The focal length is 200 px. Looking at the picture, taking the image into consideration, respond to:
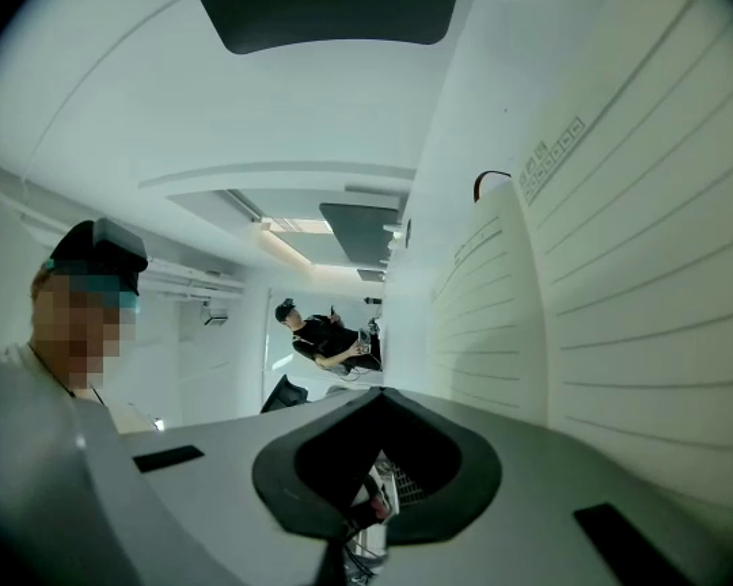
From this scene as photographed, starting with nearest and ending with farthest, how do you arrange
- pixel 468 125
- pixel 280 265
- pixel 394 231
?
pixel 468 125 → pixel 394 231 → pixel 280 265

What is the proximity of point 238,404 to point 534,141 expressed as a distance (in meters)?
3.712

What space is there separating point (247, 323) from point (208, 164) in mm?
2675

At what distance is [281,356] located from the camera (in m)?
2.702

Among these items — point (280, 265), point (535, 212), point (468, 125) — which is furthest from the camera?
point (280, 265)

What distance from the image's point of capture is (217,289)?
2.324m

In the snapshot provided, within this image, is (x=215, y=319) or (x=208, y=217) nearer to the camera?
(x=208, y=217)

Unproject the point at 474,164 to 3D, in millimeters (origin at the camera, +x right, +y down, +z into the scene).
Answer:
(83, -100, 130)

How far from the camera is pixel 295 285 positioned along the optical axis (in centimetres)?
274.7

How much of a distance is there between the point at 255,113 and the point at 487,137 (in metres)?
0.494

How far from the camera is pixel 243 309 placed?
2767 mm

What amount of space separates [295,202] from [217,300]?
2.342 metres

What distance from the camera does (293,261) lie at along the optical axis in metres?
2.162

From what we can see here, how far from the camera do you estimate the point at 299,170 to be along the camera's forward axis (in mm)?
520

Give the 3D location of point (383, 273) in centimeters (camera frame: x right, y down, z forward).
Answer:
(15.2, -17.8, 183.4)

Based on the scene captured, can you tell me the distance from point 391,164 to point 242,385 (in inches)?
131.63

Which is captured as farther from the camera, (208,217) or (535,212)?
(208,217)

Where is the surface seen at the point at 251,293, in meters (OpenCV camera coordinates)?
(-1.647, 0.016, 2.770)

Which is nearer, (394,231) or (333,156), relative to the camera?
(333,156)

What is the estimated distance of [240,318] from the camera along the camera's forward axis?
2.762 meters

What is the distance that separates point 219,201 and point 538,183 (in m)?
1.399

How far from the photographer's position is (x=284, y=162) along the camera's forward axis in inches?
20.33

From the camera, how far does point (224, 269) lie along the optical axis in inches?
106.89
